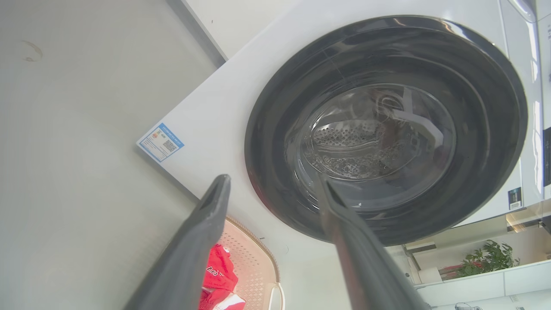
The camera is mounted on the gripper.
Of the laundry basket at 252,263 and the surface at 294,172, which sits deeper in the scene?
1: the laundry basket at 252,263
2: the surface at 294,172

1

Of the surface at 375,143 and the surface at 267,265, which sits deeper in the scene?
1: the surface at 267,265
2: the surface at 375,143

1

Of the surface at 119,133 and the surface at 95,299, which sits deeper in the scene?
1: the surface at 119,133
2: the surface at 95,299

1

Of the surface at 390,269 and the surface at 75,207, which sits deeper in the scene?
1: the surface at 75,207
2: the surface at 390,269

1

